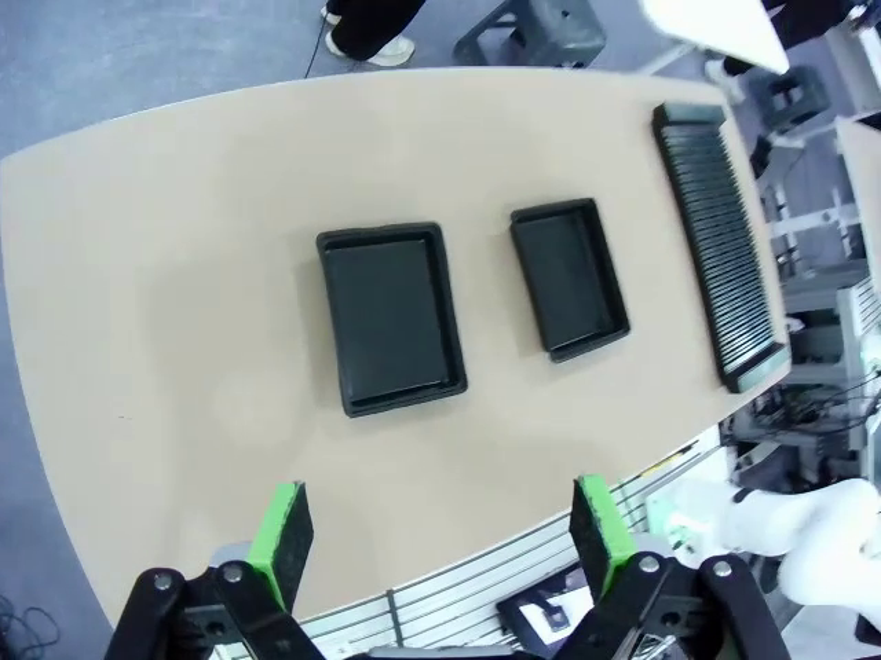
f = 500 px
The overall length of the tray near [387, 275] works out to 18.8 centimetres.
The tray near [387, 275] lies at roughly 54.0 centimetres from the camera.
The tray near [387, 275] is roughly 13.0 centimetres across.
